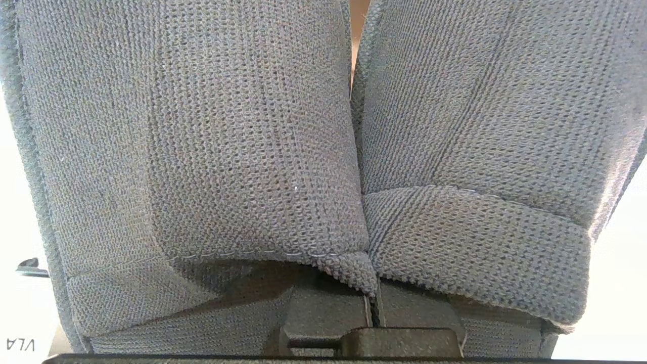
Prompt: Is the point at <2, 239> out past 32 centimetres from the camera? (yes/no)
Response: Yes

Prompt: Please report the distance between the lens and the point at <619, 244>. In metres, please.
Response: 0.663 metres

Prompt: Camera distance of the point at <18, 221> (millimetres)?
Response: 610 millimetres

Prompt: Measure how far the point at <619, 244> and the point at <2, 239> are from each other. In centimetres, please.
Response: 121.4 centimetres

